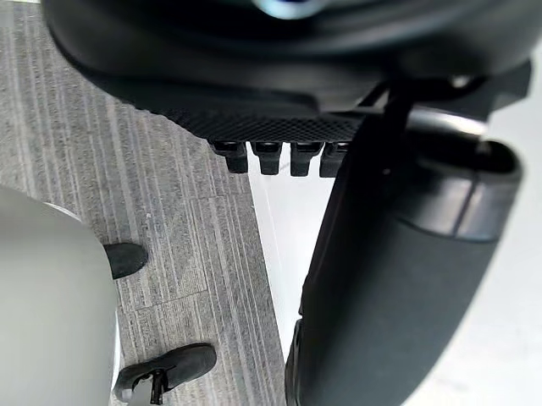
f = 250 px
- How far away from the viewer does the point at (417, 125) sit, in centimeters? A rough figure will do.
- about 4 centimeters
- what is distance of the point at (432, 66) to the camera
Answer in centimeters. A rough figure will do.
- about 4 centimeters
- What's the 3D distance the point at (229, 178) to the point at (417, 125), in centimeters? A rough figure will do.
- about 61 centimeters
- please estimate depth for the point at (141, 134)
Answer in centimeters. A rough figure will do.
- about 55 centimeters
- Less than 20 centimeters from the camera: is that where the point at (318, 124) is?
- yes
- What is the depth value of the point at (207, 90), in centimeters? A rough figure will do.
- about 5 centimeters
